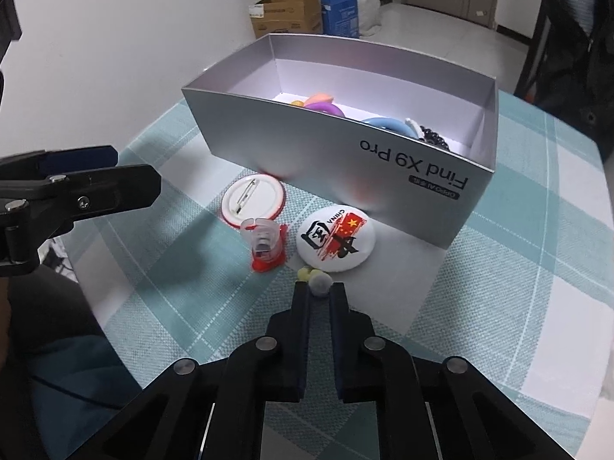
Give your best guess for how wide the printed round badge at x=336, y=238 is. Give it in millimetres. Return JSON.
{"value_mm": 41}
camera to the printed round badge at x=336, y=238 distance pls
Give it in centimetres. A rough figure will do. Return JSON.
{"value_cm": 14}
